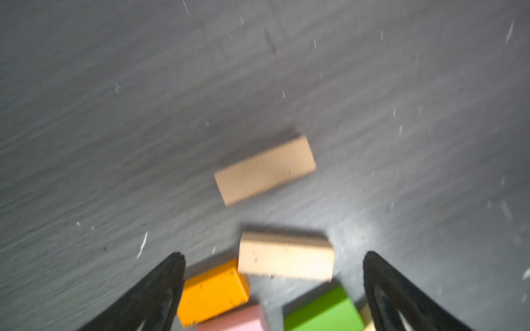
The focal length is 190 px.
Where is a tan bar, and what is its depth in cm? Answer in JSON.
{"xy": [284, 163], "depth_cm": 13.9}
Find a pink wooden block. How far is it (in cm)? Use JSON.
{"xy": [245, 320], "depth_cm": 15.0}
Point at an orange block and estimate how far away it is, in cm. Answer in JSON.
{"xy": [214, 292], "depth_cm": 14.7}
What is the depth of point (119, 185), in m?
0.15
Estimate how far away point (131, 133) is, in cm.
15.2
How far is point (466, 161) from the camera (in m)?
0.15
